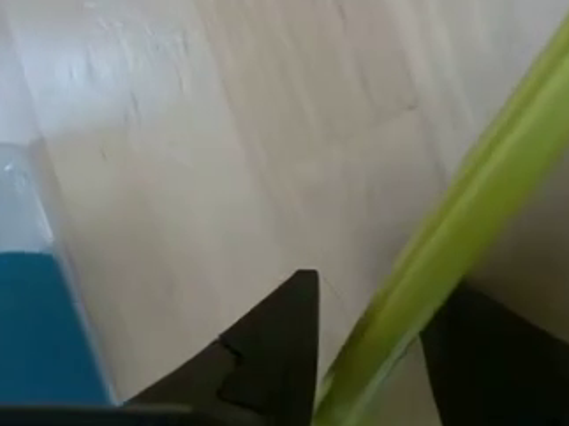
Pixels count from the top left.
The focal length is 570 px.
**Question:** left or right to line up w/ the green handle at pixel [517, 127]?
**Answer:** right

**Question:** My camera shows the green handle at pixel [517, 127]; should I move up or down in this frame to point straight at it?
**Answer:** up

